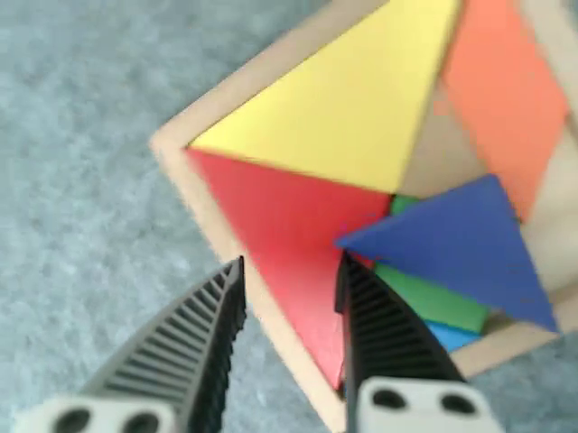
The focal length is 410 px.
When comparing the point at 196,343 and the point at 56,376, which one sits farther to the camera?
the point at 56,376

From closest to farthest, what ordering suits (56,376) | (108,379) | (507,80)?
(108,379)
(507,80)
(56,376)

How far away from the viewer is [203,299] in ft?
0.34

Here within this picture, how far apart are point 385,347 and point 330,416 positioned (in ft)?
0.23

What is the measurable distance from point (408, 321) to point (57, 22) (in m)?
0.16

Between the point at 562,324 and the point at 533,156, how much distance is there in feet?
0.17

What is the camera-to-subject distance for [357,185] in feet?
0.42

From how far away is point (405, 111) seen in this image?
123mm

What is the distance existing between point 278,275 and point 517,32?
100 mm

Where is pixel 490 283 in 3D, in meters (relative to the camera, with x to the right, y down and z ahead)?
(0.062, 0.021, 0.121)

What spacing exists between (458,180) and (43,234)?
151 mm

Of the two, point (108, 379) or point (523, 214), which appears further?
point (523, 214)

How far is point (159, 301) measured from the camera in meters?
0.16

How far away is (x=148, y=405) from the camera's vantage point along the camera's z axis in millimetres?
71

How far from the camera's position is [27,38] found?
15.8cm

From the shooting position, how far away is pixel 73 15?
15.3 cm

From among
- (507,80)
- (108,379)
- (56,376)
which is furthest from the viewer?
(56,376)

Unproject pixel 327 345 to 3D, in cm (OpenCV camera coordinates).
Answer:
(1.6, 4.6, 14.1)

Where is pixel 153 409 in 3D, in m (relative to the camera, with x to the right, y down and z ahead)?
(-0.021, 0.034, 0.070)

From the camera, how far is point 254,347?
14.7cm

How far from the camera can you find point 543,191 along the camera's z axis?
0.12 metres

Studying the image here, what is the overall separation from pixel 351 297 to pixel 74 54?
0.13 meters
